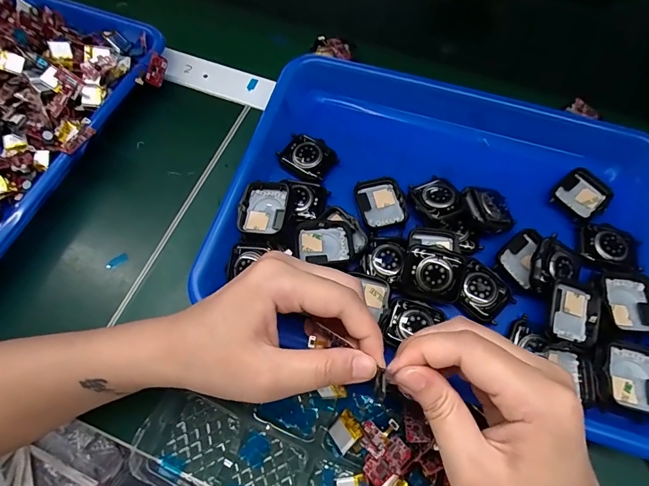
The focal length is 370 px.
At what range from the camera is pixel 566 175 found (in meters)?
0.30

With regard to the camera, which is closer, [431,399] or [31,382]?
[431,399]

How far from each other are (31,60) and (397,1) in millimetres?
900

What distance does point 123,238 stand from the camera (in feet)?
1.01

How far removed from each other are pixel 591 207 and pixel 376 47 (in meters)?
0.89

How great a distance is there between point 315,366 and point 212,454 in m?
0.13

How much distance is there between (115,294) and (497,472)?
0.28 meters

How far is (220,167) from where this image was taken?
1.112ft

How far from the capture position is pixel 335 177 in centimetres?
30.8

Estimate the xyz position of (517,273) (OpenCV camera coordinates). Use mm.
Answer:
(140, 22, 269)

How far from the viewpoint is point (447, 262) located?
0.25 metres

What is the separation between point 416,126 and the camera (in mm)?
339

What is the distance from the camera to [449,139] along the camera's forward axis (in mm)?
332

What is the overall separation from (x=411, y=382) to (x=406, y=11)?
105.8 centimetres

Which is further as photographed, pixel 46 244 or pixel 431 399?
pixel 46 244

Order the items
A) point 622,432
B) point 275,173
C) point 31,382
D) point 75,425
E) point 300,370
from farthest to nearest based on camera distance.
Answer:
1. point 75,425
2. point 275,173
3. point 622,432
4. point 31,382
5. point 300,370

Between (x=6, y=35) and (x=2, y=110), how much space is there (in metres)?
0.07

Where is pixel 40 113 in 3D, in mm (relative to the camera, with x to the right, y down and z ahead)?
(-245, -112, 321)

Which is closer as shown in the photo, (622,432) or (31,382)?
(31,382)

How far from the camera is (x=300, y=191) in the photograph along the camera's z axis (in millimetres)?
289

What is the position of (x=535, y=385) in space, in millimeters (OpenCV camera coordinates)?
(88, 59, 154)

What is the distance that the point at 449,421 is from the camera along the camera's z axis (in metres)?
0.17

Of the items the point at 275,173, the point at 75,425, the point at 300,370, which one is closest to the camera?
the point at 300,370
